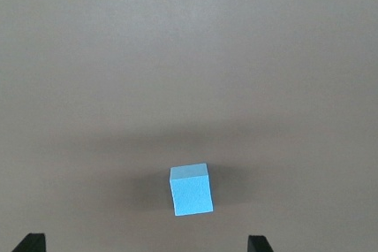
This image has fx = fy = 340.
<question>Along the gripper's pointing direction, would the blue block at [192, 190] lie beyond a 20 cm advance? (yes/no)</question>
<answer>yes</answer>
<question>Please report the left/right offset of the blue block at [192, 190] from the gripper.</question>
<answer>right: 4.4 cm</answer>
